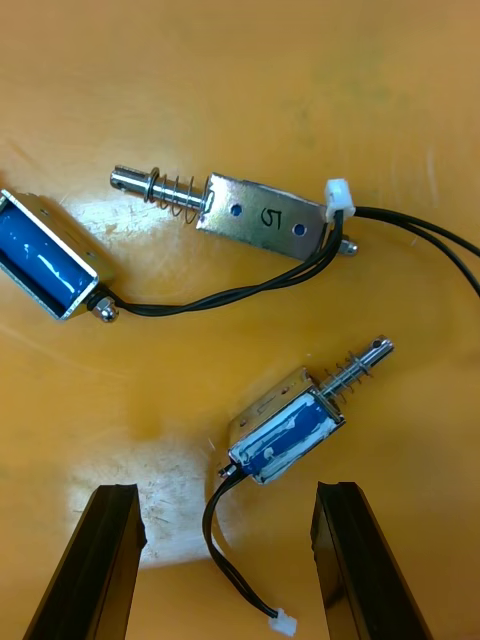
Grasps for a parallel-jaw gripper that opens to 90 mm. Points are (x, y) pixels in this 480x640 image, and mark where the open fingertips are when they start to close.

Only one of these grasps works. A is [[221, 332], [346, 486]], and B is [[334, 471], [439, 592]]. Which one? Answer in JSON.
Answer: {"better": "A", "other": "misses"}

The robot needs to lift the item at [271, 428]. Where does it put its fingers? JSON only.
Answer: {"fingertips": [[237, 373], [320, 462]]}

